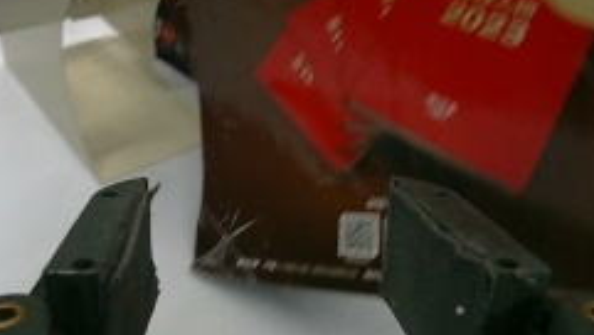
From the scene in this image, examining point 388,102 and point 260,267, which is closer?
point 388,102

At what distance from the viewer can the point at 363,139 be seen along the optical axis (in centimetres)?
21.5

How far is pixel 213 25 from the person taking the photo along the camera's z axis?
0.219 metres

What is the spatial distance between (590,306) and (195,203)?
23.8 centimetres

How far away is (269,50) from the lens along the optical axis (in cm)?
21.6

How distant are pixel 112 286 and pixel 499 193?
163 millimetres

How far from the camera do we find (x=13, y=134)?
0.298 metres

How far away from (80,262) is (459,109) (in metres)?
0.158

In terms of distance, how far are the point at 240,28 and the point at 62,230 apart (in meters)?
0.136

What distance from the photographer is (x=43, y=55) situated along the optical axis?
284 millimetres

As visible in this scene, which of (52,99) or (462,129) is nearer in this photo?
(462,129)

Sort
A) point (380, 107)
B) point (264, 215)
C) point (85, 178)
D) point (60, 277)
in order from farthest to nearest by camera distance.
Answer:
point (85, 178)
point (264, 215)
point (380, 107)
point (60, 277)

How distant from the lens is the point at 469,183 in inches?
8.03

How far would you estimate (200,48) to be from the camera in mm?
224

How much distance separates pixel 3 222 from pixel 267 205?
136 mm

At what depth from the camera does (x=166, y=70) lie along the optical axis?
0.376 metres

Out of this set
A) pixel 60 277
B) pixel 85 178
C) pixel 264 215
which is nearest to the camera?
pixel 60 277

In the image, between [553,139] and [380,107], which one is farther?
[380,107]

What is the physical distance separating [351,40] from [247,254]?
106 millimetres

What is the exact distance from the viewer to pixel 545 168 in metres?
0.192

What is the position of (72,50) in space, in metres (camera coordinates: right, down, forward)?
(-0.161, -0.085, 0.370)

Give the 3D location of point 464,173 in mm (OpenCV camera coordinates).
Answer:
(60, 2, 204)

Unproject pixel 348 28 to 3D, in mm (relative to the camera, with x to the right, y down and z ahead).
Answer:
(18, -51, 203)
